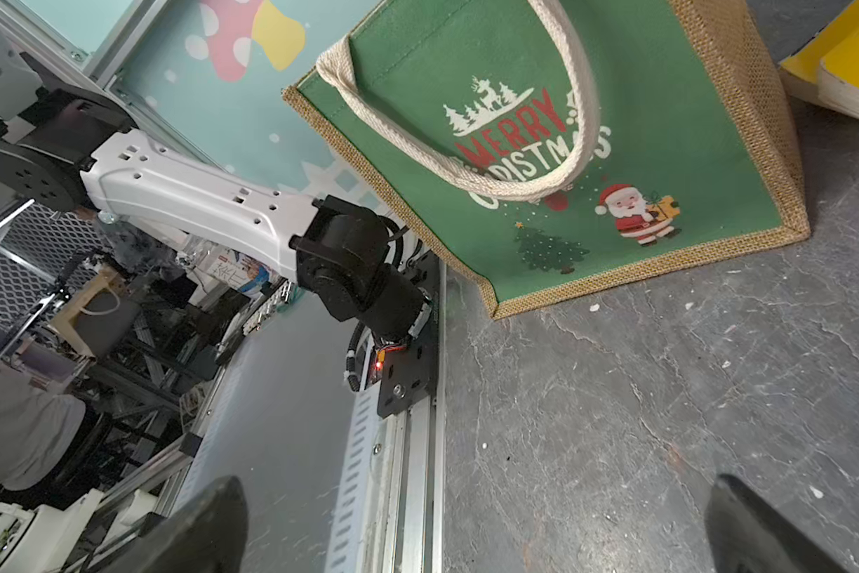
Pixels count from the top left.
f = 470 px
How far in front of the tool tip does the canvas bag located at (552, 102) sit along the tool axis, ignoring sideways offset?
It's 21.2 cm.
Please tell me how far I should go up or down in the gripper frame to center on the canvas bag.
Offset is 3.5 cm up.
Can you confirm the canvas bag lies to the right of the end effector? Reply YES or NO.
YES.
